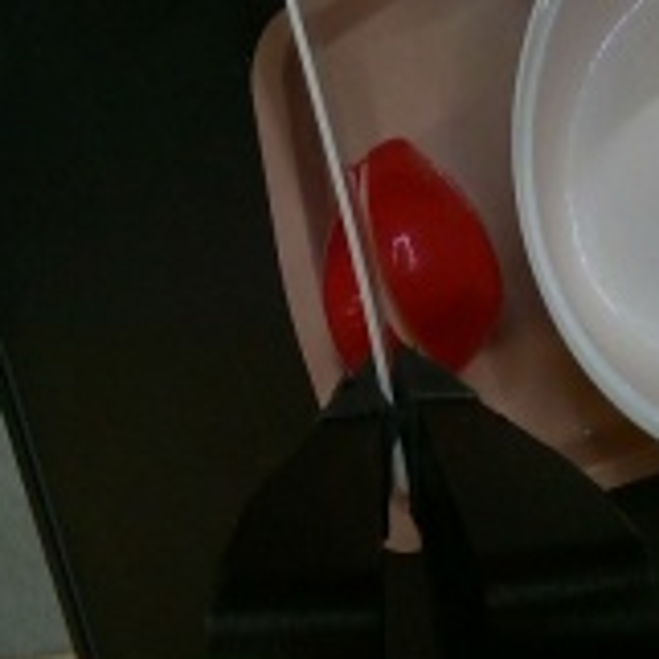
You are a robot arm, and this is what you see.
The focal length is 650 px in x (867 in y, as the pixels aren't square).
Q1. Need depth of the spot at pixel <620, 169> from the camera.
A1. around 20.2 cm

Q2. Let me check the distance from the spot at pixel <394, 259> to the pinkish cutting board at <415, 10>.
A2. around 8.5 cm

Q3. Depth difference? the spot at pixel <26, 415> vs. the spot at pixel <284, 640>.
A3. around 22.0 cm

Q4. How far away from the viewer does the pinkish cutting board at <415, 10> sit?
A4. around 22.8 cm

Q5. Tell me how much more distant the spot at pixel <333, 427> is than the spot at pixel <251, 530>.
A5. around 2.5 cm

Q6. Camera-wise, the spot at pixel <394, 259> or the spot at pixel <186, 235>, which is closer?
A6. the spot at pixel <394, 259>

